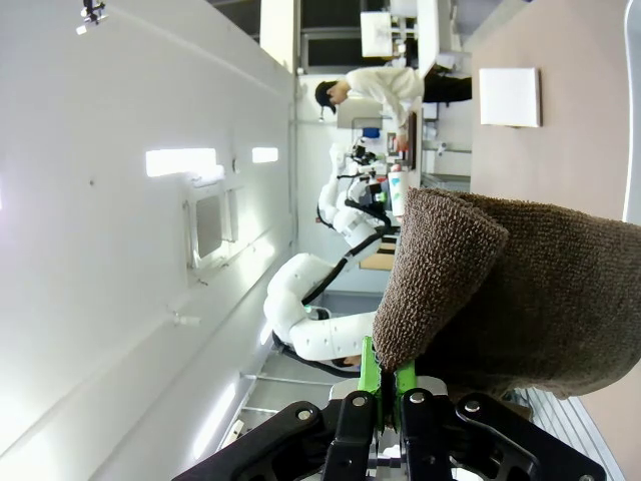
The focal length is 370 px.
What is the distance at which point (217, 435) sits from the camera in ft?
10.59

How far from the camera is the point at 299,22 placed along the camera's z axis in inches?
203.24

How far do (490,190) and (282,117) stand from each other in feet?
16.46

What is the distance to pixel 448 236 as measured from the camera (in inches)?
3.98

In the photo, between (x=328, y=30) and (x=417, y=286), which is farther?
(x=328, y=30)

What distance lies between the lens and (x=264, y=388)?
4.12m

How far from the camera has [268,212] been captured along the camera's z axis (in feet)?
15.98

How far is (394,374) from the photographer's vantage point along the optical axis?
0.11 meters

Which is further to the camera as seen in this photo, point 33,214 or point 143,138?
point 143,138

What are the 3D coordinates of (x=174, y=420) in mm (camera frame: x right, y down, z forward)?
(-1125, 1353, 2577)

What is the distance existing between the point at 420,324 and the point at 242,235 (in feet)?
13.16

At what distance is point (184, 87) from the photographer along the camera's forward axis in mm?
2722

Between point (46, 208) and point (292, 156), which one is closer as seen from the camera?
point (46, 208)

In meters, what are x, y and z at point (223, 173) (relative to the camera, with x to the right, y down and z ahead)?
(-0.917, -0.784, 3.548)

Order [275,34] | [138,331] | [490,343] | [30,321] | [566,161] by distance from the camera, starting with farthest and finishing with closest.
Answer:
1. [275,34]
2. [138,331]
3. [30,321]
4. [566,161]
5. [490,343]

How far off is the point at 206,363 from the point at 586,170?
331.8 cm

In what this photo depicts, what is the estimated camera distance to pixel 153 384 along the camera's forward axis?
237.0 centimetres

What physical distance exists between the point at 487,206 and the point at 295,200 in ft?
19.53

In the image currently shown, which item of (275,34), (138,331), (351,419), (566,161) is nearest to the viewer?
(351,419)

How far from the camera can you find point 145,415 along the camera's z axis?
2.23 m

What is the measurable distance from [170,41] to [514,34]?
2740 mm

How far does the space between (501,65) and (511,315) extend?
78.3 cm

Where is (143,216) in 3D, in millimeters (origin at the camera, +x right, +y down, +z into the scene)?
(-1184, -240, 2335)
